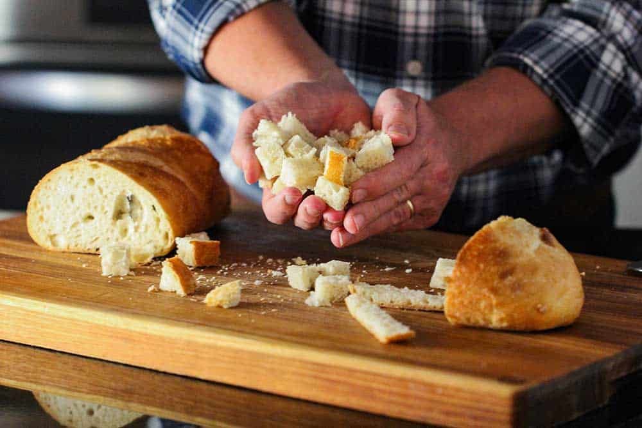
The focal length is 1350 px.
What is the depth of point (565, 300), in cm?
88.3
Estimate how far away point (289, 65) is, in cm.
112.1
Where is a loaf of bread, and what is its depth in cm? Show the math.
Position in the image: (129, 196)
Opposite edges: (27, 219), (219, 175)
Apparent size = sqrt((219 - 27)**2 + (219 - 175)**2) = 197 px
Physical size ~ 15.5 cm
Distance = focal length * physical size / apparent size = 1350 * 15.5 / 197 = 106.2 cm
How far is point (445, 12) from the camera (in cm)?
124.0
